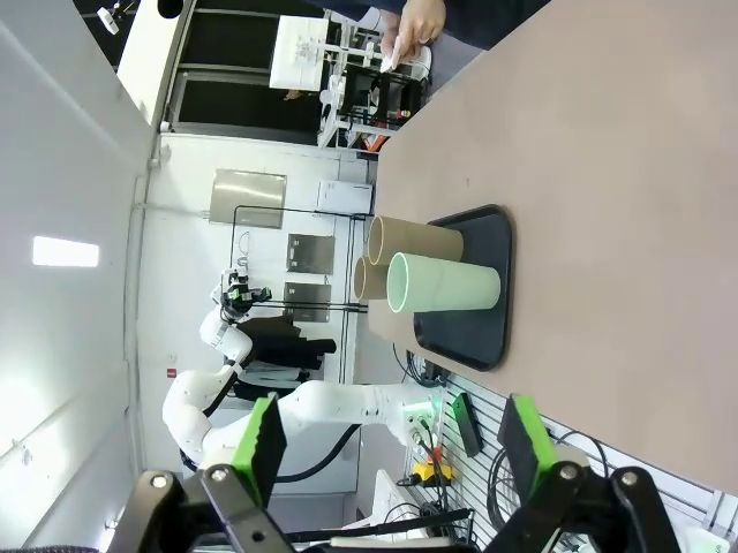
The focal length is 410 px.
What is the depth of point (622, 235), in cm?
39.1
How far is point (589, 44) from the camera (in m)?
0.414
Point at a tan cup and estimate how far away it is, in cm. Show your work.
Position in the image: (393, 236)
Opposite edges: (369, 240), (462, 240)
Apparent size = 462 - 369 = 93 px
Real size ≈ 17.0 cm
Distance from the camera = focal length × real size / apparent size = 410 × 17.0 / 93 = 74.9 cm
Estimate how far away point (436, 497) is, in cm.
100.8
